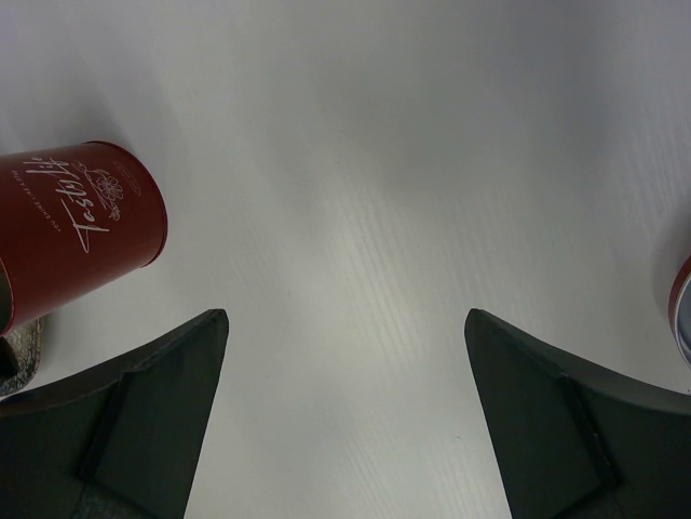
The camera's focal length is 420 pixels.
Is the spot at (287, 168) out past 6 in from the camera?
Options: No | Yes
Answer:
Yes
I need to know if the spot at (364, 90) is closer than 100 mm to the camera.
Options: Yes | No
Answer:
No
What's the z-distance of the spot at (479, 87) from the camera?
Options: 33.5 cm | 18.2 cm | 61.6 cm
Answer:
18.2 cm
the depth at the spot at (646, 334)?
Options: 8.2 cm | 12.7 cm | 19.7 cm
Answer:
19.7 cm
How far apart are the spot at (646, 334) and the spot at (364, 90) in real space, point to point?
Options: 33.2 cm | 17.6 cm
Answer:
17.6 cm
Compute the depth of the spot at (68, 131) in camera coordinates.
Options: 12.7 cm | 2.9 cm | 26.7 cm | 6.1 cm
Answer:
26.7 cm
